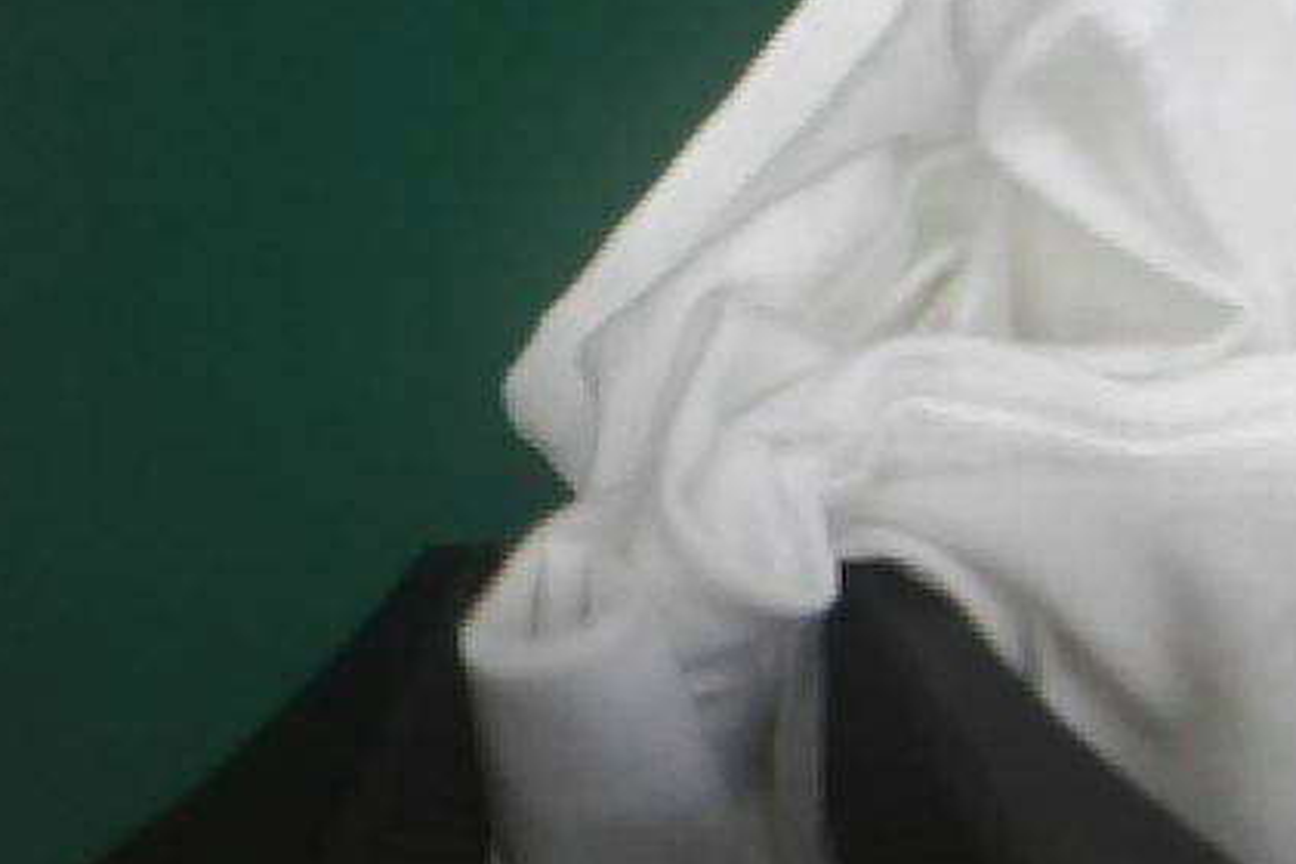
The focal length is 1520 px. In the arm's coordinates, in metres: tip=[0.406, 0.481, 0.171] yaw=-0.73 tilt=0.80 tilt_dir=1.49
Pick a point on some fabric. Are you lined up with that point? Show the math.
Fabric: at (1140, 266)
Where the gripper would land if it went straight down: (664, 656)
Error right in the picture ≈ 0.032 m
Error up in the picture ≈ 0.035 m
Picture right, in the arm's axes = (cos(yaw), sin(yaw)) = (cos(-0.73), sin(-0.73)) = (0.745, -0.667)
Picture up, in the arm's axes = (-sin(yaw), cos(yaw)) = (0.667, 0.745)
Move = error right × picture right + error up × picture up = 0.032 × (0.745, -0.667) + 0.035 × (0.667, 0.745) = (0.047, 0.005) m
Goal = tip + move = (0.406, 0.481) + (0.047, 0.005) = (0.453, 0.486) m
Distance to move = √(0.047² + 0.005²) = 0.047 m
Lined up (within 0.02 m)? 0.047 ≥ 0.02, so no
